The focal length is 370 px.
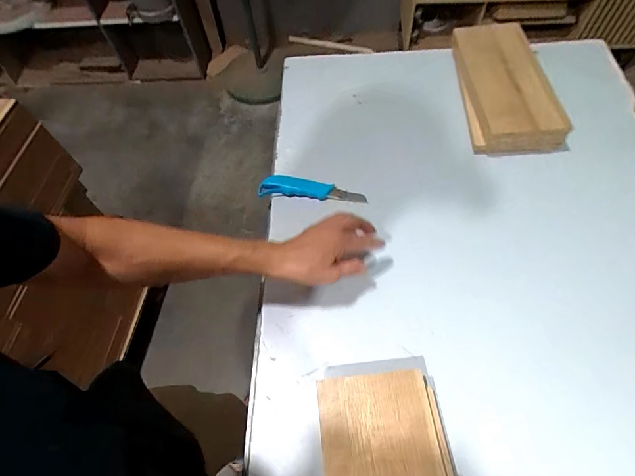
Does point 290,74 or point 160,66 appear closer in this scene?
point 290,74

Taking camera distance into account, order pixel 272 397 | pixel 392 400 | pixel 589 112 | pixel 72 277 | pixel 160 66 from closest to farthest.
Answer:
1. pixel 72 277
2. pixel 392 400
3. pixel 272 397
4. pixel 589 112
5. pixel 160 66

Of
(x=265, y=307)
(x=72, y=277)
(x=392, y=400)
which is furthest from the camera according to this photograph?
(x=265, y=307)

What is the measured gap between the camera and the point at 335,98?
822 millimetres

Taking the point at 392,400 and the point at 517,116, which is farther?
the point at 517,116

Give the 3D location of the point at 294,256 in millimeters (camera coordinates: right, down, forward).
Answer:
(-29, 24, 476)

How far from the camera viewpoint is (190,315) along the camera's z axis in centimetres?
155.2

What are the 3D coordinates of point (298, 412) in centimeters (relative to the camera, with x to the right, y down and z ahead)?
(-2.5, 23.4, 49.2)

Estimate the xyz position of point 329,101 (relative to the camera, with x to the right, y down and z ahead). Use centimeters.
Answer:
(2.8, -31.2, 83.8)

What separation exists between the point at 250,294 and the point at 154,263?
3.680 ft

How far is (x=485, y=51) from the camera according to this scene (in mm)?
757

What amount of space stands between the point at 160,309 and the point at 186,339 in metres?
0.167

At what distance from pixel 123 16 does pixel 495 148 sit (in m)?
2.412

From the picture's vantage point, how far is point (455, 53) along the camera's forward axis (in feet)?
2.595

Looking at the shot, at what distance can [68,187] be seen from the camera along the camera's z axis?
42.91 inches

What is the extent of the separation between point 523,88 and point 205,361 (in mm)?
1422

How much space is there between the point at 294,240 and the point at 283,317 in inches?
5.35

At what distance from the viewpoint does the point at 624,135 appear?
0.669m

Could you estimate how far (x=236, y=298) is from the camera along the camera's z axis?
1551 mm

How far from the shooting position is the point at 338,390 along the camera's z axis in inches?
17.98

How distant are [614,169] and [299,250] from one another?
23.05 inches

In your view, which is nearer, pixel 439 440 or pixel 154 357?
pixel 439 440

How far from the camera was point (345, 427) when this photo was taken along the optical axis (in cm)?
43.5
